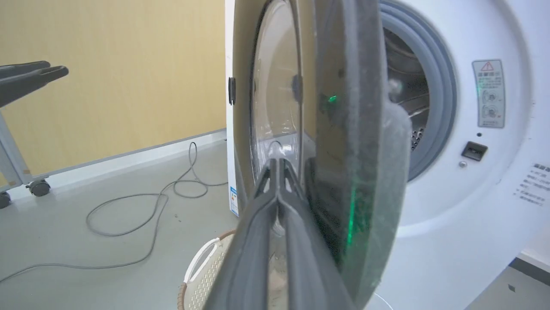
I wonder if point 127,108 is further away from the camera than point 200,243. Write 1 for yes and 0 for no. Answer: 1
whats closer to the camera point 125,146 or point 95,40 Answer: Point 95,40
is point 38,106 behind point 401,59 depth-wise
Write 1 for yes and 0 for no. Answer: 1
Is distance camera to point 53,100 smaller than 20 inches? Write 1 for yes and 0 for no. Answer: 0
